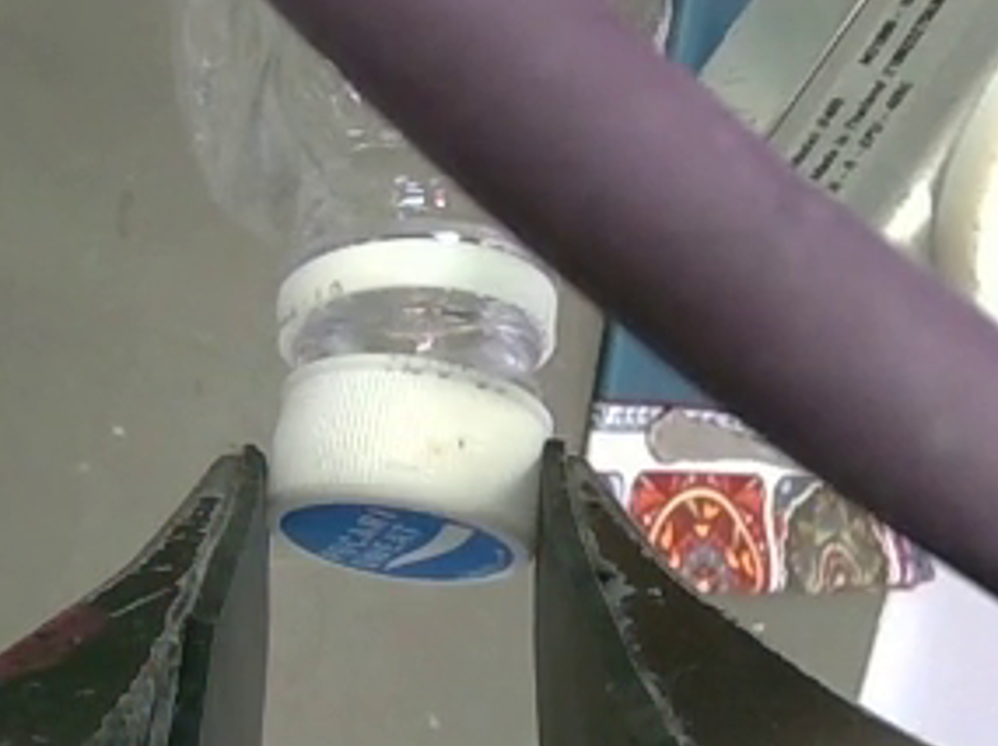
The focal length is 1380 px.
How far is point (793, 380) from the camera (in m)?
0.061
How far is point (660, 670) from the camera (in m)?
0.089
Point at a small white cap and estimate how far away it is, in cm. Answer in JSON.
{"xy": [400, 453], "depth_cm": 13.0}
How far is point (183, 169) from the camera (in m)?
0.455
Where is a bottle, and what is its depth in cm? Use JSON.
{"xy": [418, 313], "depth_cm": 13.8}
